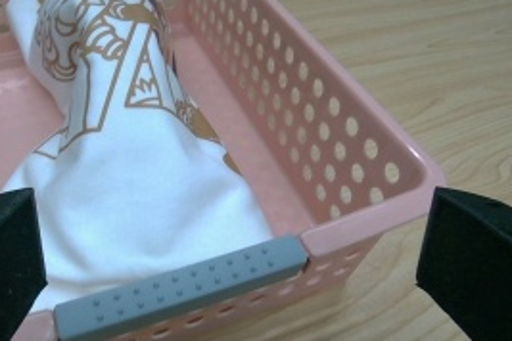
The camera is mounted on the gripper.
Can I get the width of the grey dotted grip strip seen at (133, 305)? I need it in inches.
0.5 inches
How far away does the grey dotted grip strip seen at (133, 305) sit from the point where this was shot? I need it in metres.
0.120 metres
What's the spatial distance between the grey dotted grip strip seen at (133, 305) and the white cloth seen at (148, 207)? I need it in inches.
2.5 inches
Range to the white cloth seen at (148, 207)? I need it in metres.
0.178 metres
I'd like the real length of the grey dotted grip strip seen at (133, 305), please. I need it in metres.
0.078 metres
